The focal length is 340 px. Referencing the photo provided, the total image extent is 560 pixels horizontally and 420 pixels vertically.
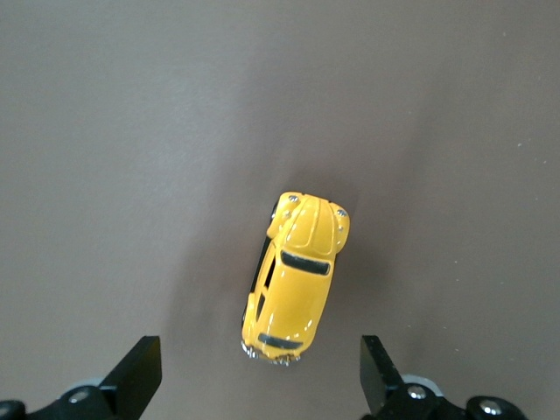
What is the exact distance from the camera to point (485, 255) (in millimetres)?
238

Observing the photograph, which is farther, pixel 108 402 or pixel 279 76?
pixel 279 76

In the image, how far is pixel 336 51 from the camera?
0.212m

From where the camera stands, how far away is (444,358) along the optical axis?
244 mm

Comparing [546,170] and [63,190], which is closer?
[63,190]

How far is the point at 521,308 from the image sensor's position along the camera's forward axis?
24.5 cm

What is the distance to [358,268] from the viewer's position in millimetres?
230

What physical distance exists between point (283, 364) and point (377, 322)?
2.78 inches

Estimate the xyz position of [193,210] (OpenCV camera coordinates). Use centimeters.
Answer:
(-5.6, -0.2, 21.5)

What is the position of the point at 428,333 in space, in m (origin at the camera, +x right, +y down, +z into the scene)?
(0.104, 0.086, 0.240)

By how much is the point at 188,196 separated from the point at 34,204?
93mm

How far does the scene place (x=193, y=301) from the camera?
0.222 m

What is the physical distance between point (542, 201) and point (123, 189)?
0.283 meters

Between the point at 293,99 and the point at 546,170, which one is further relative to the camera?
the point at 546,170

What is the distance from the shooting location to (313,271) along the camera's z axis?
0.637 ft

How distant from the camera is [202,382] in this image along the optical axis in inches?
8.99

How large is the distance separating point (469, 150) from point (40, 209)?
278 mm

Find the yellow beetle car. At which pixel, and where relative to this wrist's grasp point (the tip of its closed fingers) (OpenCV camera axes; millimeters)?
(295, 278), offset (17, -26, 28)
